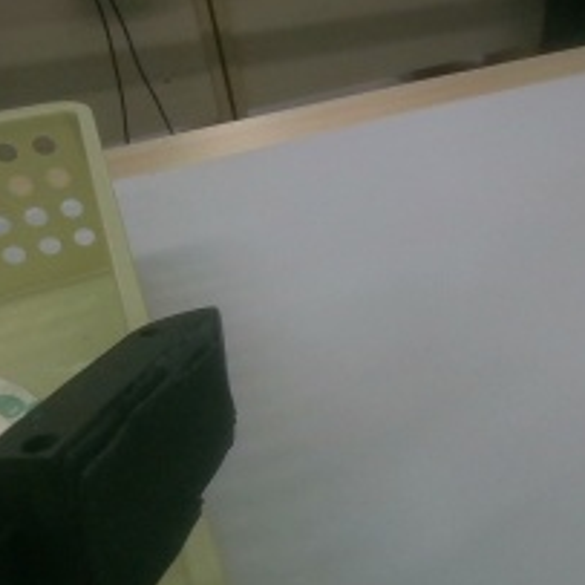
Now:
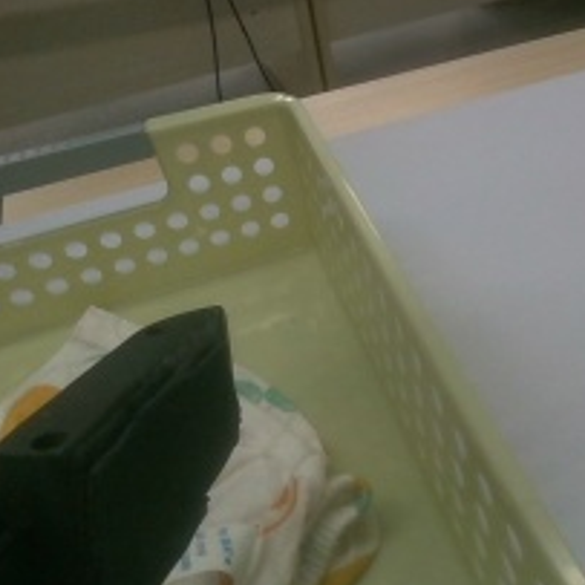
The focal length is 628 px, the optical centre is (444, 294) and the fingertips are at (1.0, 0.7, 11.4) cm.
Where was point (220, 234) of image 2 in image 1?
[13, 251]
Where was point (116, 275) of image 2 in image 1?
out of view
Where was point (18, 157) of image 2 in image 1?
out of view
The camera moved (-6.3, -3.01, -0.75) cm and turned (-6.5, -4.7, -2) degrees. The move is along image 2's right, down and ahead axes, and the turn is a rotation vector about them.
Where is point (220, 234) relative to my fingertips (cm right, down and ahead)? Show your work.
Match in image 1: (13, 251)
Lens distortion: small
Corrected for the turn = (13, 251) rotated by (6.5, 4.7, 2) degrees = (82, 169)
Shift in x = 82 - 220 = -138 px
Pixels from centre = 82 - 444 = -362 px
Depth = (focal length * move right - pixels from centre * move ahead) / shift = (628 * (-6.3) - (-362) * (-0.75)) / (-138) = (-3956.4 - 271.5) / (-138) = -4227.9 / (-138) = 30.6 cm
Right of the camera = (x - centre x) * depth / focal length = (220 - 444) * 30.6 / 628 = -10.9 cm
Down from the camera = (y - centre y) * depth / focal length = (234 - 294) * 30.6 / 628 = -2.9 cm
Offset = (right, down, depth) - fingertips = (-10.9, -2.9, 30.6) - (1.0, 0.7, 11.4) = (-11.9, -3.6, 19.2) cm
If I closed now, would that point be between the fingertips? no
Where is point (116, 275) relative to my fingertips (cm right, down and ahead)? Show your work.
Match in image 1: out of view, so can't triangulate
Depth ~ 29.0 cm
Right of the camera ~ -15.3 cm
Down from the camera ~ -0.9 cm
Offset = (right, down, depth) - fingertips = (-15.3, -0.9, 29.0) - (1.0, 0.7, 11.4) = (-16.3, -1.6, 17.6) cm
If I closed now, would that point be between the fingertips? no
